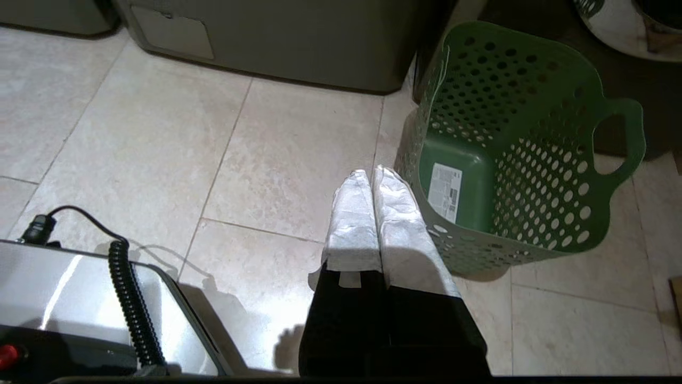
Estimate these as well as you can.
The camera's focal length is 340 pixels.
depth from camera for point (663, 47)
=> The camera is 0.579 meters from point (663, 47).
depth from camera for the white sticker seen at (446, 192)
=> The camera is 0.797 meters from the white sticker seen at (446, 192).
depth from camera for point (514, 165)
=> The camera is 0.734 meters from point (514, 165).
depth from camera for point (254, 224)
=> The camera is 0.709 meters from point (254, 224).
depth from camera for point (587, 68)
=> The camera is 0.570 meters from point (587, 68).
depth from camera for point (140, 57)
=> The camera is 0.843 meters from point (140, 57).
